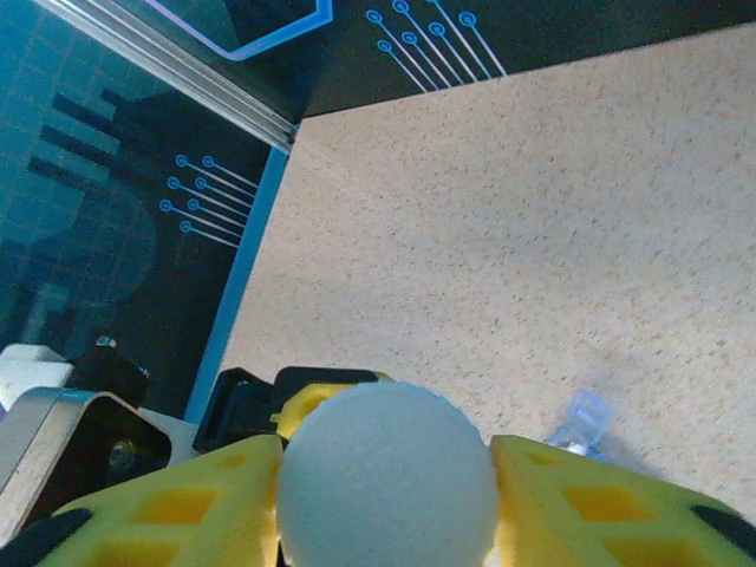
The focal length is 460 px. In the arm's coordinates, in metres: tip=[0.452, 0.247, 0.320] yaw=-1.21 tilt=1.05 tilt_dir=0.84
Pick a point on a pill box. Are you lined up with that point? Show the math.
Pill box: at (585, 423)
Spot straight below the gripper: (386, 460)
Offset right in the picture ≈ -0.039 m (measured in the arm's xy plane; from this camera angle, the point appears right of the landing spot)
Offset up in the picture ≈ 0.038 m
Picture right, in the arm's axes = (cos(yaw), sin(yaw)) = (cos(-1.21), sin(-1.21)) = (0.353, -0.936)
Picture up, in the arm's axes = (-sin(yaw), cos(yaw)) = (0.936, 0.353)
Move = offset right * picture right + offset up * picture up = -0.039 * (0.353, -0.936) + 0.038 * (0.936, 0.353) = (0.022, 0.050) m
Target = tip + move = (0.452, 0.247) + (0.022, 0.050) = (0.474, 0.297) m
Distance to move = sqrt(0.022^2 + 0.050^2) = 0.055 m
Lined up (within 0.02 m)? 0.055 >= 0.02, so no
